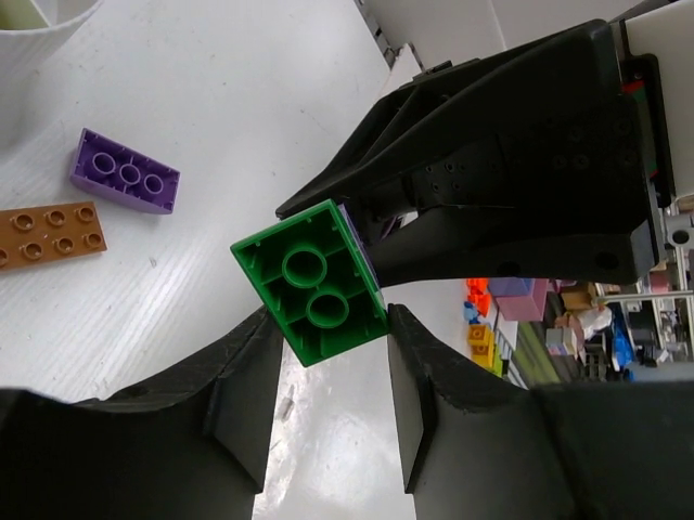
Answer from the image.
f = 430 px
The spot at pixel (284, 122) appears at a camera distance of 0.420m.
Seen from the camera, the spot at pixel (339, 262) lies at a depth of 0.141m.
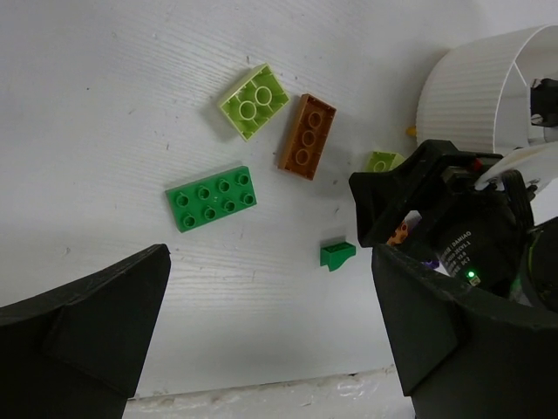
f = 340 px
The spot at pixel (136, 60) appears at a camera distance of 0.216m.
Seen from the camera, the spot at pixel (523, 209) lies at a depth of 0.195m.
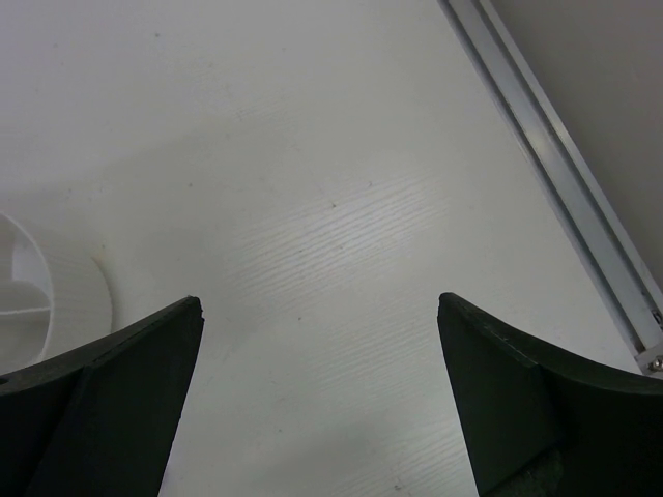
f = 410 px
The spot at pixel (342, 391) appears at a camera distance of 0.320m.
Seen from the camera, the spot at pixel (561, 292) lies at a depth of 0.342m.
